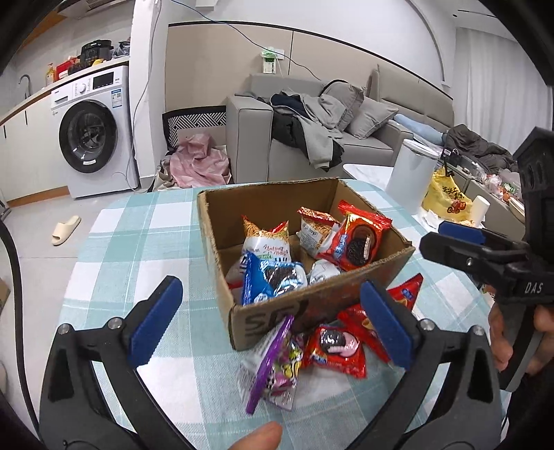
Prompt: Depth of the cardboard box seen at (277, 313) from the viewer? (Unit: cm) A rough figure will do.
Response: 20 cm from the camera.

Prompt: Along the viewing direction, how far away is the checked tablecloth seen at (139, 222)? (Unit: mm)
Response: The checked tablecloth seen at (139, 222) sits about 459 mm away.

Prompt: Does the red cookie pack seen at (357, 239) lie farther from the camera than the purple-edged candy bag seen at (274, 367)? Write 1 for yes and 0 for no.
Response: 1

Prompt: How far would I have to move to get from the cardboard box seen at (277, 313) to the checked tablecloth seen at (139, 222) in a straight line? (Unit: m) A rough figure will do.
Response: Roughly 0.43 m in a straight line.

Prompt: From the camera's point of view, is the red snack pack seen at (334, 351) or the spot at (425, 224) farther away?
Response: I'd go with the spot at (425, 224).

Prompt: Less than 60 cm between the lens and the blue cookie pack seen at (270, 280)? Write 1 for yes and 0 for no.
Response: 1

